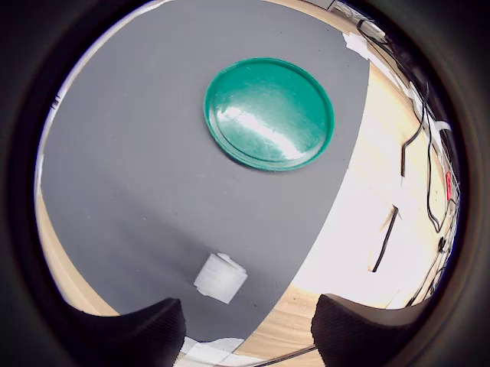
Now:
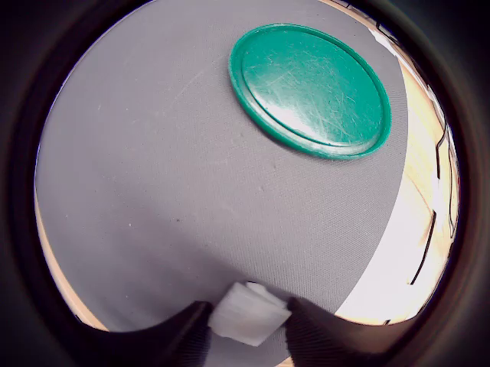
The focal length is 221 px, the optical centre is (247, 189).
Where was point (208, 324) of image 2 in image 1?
[194, 283]
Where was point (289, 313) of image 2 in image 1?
[246, 275]
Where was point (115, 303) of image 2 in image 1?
[126, 282]
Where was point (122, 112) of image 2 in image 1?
[130, 139]
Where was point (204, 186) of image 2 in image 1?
[190, 192]
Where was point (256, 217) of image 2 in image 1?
[223, 211]
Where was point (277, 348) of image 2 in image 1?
[249, 313]
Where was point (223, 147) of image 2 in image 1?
[201, 167]
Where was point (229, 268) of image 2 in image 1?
[207, 245]
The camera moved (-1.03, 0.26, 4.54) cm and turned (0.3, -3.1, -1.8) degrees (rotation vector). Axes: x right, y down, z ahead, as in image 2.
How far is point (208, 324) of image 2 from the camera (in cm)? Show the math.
In image 1: (194, 283)
Lens distortion: too large to triangulate
Estimated depth ≈ 6.8 cm
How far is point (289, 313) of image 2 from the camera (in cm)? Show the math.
In image 1: (246, 275)
Lens distortion: too large to triangulate
Estimated depth ≈ 6.7 cm
